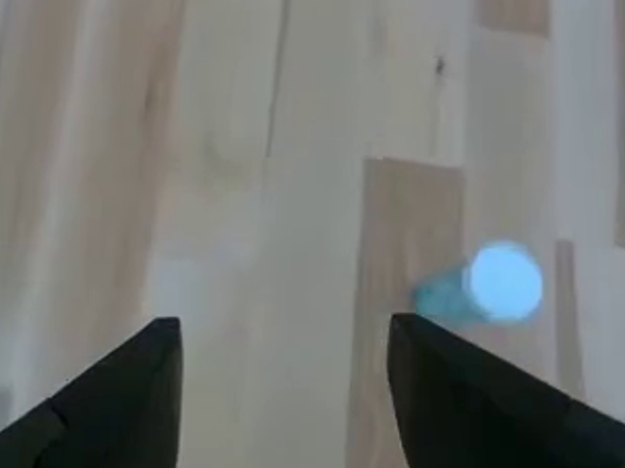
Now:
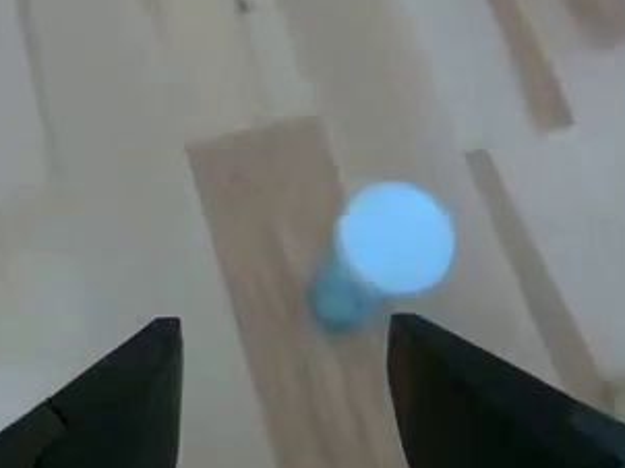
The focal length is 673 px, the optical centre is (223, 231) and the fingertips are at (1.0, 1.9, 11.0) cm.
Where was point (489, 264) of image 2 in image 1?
[546, 322]
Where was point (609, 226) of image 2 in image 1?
out of view
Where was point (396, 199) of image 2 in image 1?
[515, 257]
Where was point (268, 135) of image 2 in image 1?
[424, 171]
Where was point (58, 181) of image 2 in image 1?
[271, 152]
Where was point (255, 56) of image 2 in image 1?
[436, 110]
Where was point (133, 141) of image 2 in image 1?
[329, 138]
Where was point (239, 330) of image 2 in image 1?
[355, 301]
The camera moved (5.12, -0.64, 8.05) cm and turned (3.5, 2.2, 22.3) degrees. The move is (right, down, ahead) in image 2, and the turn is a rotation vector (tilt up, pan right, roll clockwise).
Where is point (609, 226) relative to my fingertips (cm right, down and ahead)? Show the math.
In image 1: out of view, so can't triangulate
Estimated depth ~ 22.4 cm
Right of the camera ~ 13.0 cm
Down from the camera ~ -0.2 cm
From the fingertips = (right, down, depth) - fingertips = (13.0, -0.2, 22.4) - (1.0, 1.9, 11.0) = (12.0, -2.1, 11.4) cm
Would closing now pinch that exact spot? no
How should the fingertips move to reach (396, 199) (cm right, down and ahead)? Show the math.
In image 1: (515, 257)
Lens distortion: small
Without the rotation = (515, 257) rotated by (-3.5, -2.2, -22.3) degrees = (481, 190)
Parallax in x = 481 - 396 = 85 px
Pixels from centre = 481 - 223 = 258 px
Depth = (focal length * move right - pixels from centre * move ahead) / parallax = (673 * 5.12 - 258 * 8.05) / 85 = (3445.76 - 2076.9) / 85 = 1368.86 / 85 = 16.1 cm
Right of the camera = (x - centre x) * depth / focal length = (396 - 223) * 16.1 / 673 = 4.1 cm
Down from the camera = (y - centre y) * depth / focal length = (199 - 231) * 16.1 / 673 = -0.8 cm
From the fingertips = (right, down, depth) - fingertips = (4.1, -0.8, 16.1) - (1.0, 1.9, 11.0) = (3.1, -2.7, 5.1) cm
Would closing now pinch that exact spot? no
